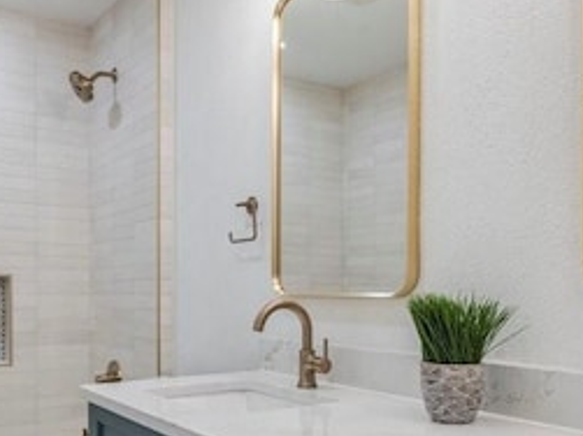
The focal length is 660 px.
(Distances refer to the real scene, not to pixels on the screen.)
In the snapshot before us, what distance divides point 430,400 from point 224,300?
1.17 metres

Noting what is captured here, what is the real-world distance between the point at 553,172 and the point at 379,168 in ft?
1.63

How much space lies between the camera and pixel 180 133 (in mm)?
2590

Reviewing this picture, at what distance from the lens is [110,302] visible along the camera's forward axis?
3.05m

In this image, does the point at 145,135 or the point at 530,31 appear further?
the point at 145,135

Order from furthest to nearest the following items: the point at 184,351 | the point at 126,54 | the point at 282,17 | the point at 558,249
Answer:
the point at 126,54 → the point at 184,351 → the point at 282,17 → the point at 558,249

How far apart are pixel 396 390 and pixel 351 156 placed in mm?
618

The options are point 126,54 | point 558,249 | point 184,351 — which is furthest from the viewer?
point 126,54

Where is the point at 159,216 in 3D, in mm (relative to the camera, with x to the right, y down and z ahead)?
(-517, 7, 2597)

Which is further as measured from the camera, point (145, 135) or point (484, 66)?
point (145, 135)

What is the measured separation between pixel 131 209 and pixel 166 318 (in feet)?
1.87

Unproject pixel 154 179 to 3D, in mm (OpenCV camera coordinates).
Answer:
(-539, -138, 2632)

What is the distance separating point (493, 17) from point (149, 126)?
166 cm

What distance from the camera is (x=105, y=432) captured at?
153 cm

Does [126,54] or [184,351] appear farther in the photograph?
[126,54]

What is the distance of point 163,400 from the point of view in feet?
4.87

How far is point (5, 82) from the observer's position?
3158mm

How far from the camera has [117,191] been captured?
3018mm

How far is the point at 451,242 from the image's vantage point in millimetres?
1419

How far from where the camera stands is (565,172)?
1.20m

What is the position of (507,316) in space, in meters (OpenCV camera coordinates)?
(0.42, 0.20, 1.27)

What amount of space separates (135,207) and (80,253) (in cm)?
63

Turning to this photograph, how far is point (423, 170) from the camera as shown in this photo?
1.51m
